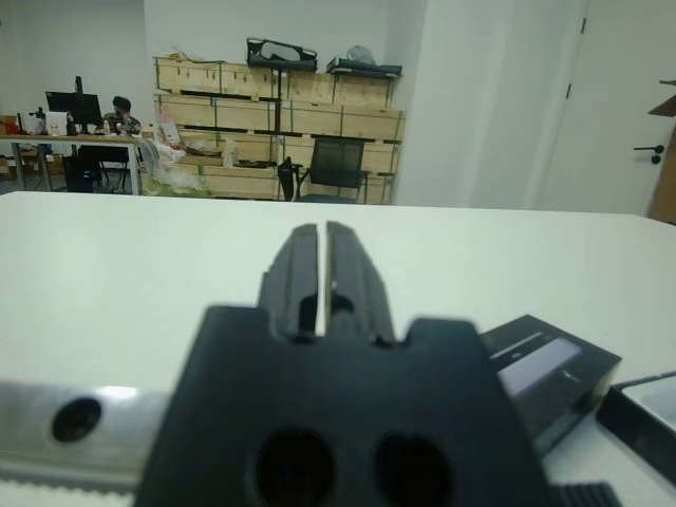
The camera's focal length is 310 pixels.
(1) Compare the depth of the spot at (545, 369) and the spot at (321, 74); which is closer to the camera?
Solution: The spot at (545, 369)
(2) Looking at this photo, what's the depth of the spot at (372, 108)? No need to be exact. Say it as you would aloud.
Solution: Nine feet
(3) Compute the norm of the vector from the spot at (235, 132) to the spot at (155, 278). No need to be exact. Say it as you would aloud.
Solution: Nine feet
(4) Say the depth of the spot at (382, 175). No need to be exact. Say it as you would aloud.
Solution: Nine feet
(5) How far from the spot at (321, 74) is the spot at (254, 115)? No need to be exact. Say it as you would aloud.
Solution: Two feet
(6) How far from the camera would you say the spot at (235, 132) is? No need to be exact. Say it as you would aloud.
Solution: Nine feet
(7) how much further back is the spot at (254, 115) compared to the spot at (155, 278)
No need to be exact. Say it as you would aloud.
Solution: Eight feet
